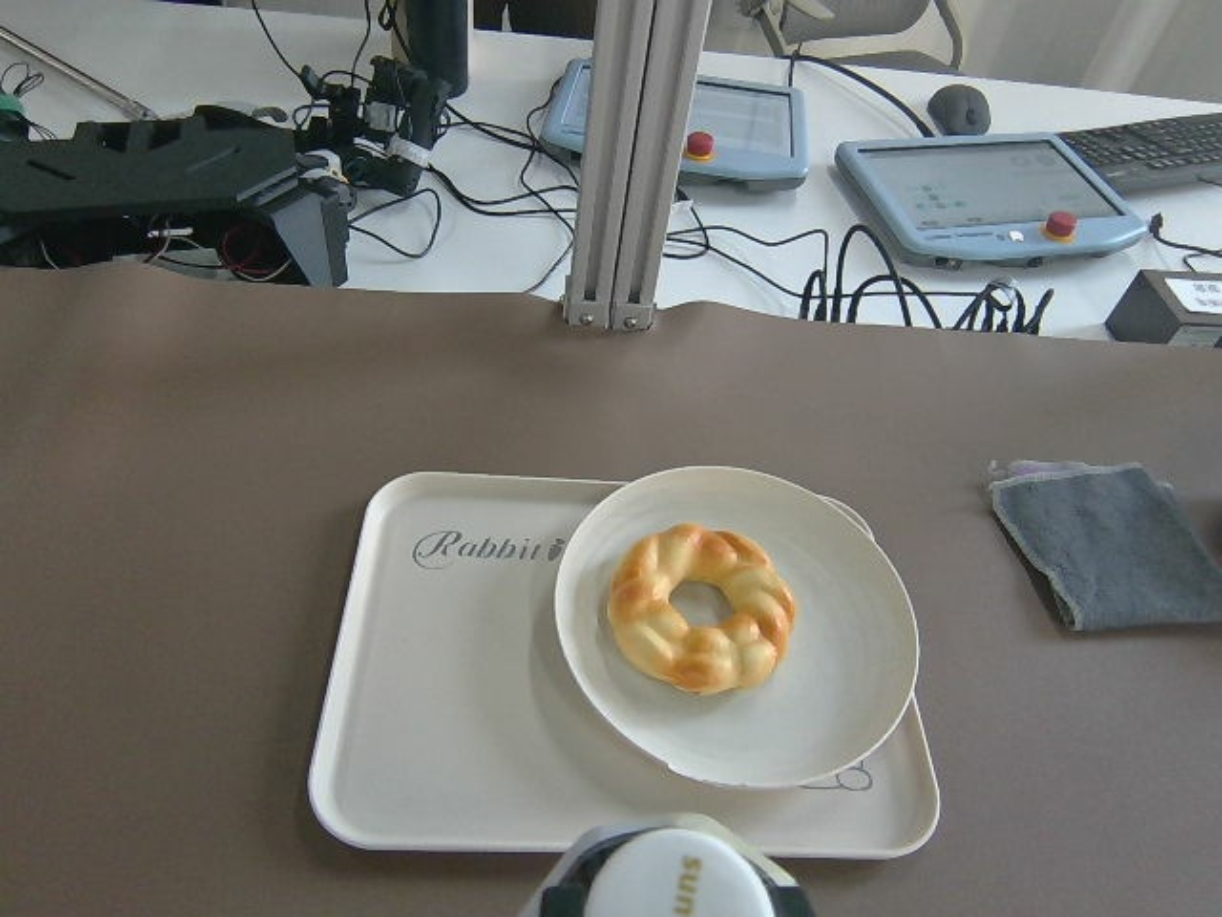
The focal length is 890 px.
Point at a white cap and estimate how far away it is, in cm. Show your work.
Position in the image: (673, 870)
Edges: (598, 872), (755, 872)
Apparent span = 755 - 598 = 157 px
Actual span: about 3.0 cm
Depth = focal length * actual span / apparent span = 890 * 3.0 / 157 = 17.0 cm
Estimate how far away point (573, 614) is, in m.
0.487
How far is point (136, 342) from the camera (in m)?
0.599
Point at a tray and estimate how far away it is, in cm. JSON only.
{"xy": [464, 740], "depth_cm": 44.5}
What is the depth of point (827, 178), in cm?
103.8
